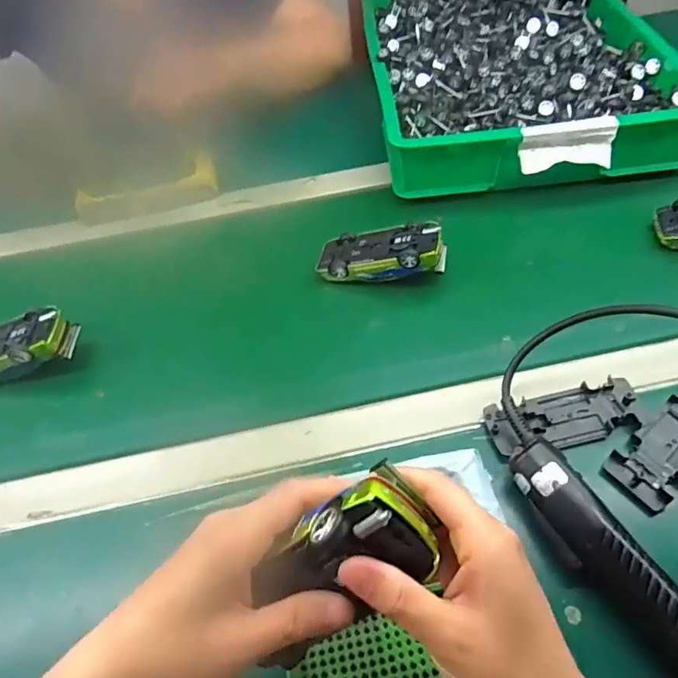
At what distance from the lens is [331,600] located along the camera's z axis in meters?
0.237

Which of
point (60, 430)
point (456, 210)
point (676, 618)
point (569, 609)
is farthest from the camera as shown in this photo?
point (456, 210)

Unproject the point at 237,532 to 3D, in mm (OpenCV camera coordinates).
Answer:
(-48, 92, 251)

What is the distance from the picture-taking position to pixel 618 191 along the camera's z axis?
0.586 m

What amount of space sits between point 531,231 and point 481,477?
0.327 metres

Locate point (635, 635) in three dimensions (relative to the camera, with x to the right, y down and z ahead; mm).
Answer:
(177, 177, 307)

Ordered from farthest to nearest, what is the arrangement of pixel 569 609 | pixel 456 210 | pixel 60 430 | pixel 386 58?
pixel 386 58 → pixel 456 210 → pixel 60 430 → pixel 569 609

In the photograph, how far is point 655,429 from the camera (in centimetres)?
39.8

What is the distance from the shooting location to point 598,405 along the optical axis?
1.364 ft

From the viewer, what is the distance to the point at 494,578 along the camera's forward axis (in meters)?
0.218

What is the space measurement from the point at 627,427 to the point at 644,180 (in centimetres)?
34.9

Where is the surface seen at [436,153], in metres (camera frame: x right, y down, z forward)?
(0.108, -0.205, 0.562)

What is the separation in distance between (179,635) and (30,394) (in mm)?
359

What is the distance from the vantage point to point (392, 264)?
509mm

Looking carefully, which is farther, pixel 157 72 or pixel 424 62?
pixel 157 72

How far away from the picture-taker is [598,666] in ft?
1.038

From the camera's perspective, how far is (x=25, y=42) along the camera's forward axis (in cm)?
81.1

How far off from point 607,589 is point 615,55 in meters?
0.624

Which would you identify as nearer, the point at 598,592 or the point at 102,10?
the point at 598,592

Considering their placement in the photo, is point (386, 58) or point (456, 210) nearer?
point (456, 210)

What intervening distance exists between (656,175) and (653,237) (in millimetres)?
107

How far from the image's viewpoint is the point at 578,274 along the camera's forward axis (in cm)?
54.4

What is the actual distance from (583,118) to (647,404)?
33.0cm
